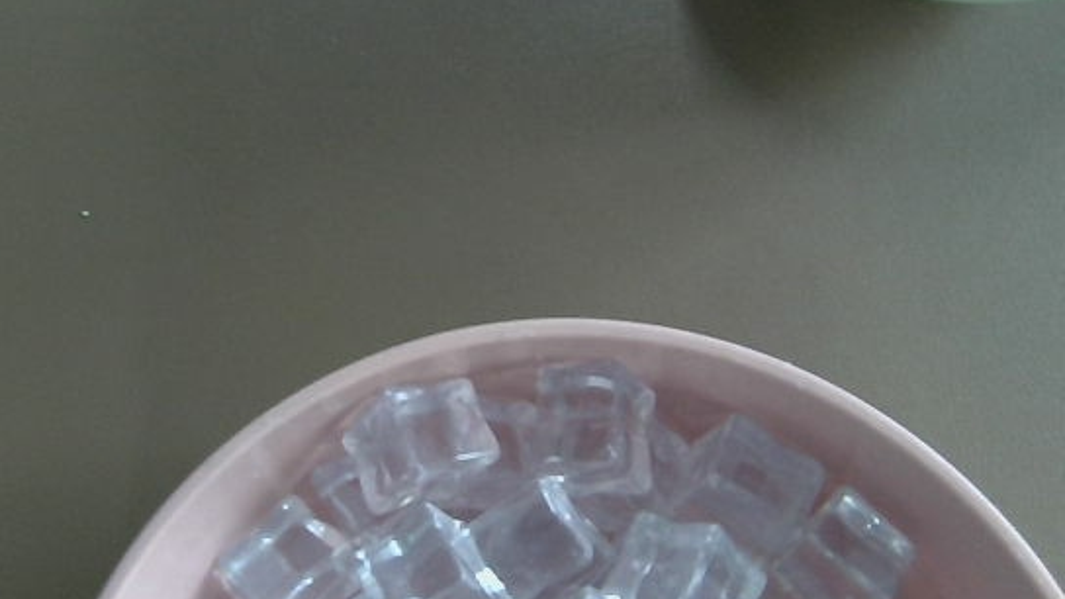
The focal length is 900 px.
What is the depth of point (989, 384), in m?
0.258
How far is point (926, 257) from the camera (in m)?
0.263
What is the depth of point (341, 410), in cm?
18.3
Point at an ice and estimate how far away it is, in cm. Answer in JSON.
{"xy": [419, 437], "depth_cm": 19.3}
